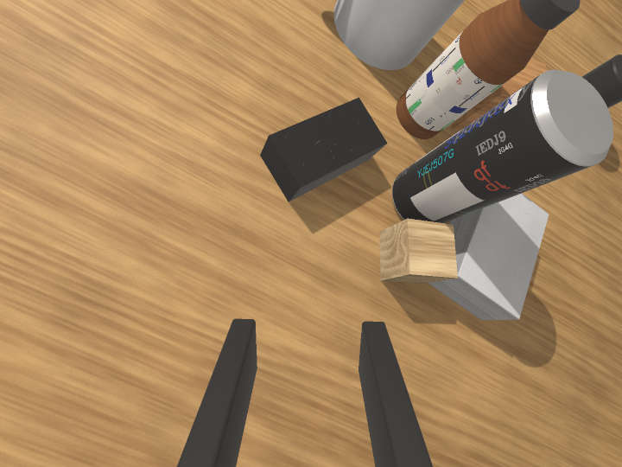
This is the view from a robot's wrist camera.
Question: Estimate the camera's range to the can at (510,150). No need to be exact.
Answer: about 7 inches

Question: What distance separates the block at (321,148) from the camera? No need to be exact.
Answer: about 9 inches

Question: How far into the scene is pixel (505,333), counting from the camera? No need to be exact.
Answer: about 12 inches

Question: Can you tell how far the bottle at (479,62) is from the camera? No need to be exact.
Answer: about 9 inches

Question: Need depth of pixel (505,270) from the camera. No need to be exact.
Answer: about 10 inches

